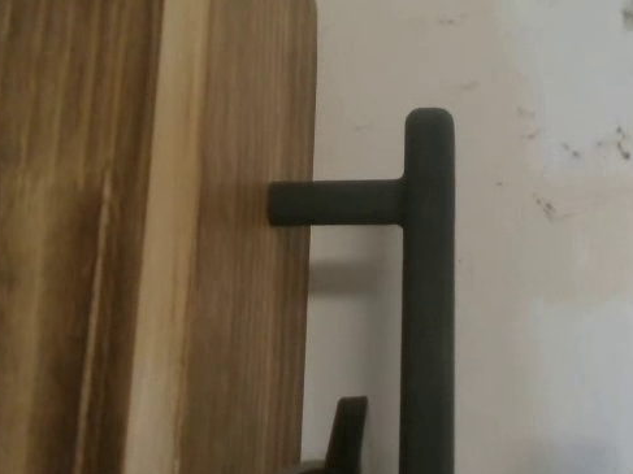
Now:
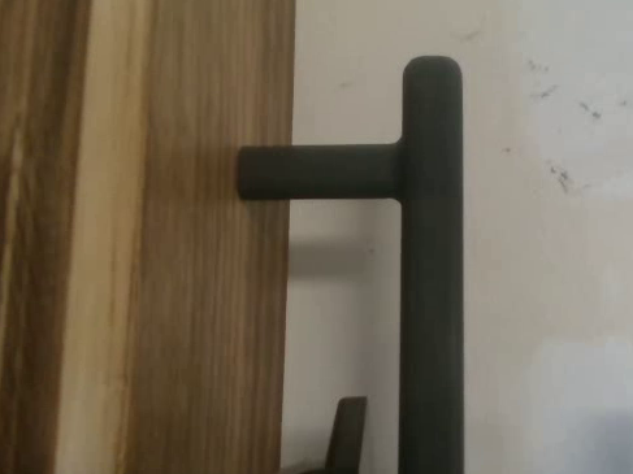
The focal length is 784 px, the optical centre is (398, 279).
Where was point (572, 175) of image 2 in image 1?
[555, 206]
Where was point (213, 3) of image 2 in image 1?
[251, 66]
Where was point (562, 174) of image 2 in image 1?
[546, 205]
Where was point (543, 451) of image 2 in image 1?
[529, 444]
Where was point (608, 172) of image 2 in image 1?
[587, 202]
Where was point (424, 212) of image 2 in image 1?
[421, 235]
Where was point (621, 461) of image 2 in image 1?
[597, 454]
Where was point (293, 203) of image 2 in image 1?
[313, 229]
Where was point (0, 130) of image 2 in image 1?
[94, 172]
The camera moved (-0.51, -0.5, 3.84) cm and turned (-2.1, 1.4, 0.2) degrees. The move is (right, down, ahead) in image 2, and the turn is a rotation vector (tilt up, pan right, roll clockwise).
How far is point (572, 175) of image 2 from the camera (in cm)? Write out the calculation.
In image 1: (555, 206)
Lens distortion: small
Without the rotation = (555, 206) rotated by (2.1, -1.4, -0.2) degrees = (535, 177)
Shift in x = 535 - 572 = -37 px
Pixels from centre = 535 - 398 = 137 px
Depth = (focal length * move right - pixels from centre * move ahead) / shift = (784 * (-0.51) - 137 * 3.84) / (-37) = (-399.84 - 526.08) / (-37) = -925.92 / (-37) = 25.0 cm
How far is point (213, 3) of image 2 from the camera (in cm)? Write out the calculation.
In image 1: (251, 66)
Lens distortion: small
Without the rotation = (251, 66) rotated by (2.1, -1.4, -0.2) degrees = (229, 34)
Shift in y = 34 - 3 = 31 px
Pixels from centre = 34 - 279 = -245 px
Depth = (focal length * move down - pixels from centre * move ahead) / shift = (784 * (-0.5) - (-245) * 3.84) / 31 = (-392 - (-940.8)) / 31 = 548.8 / 31 = 17.7 cm
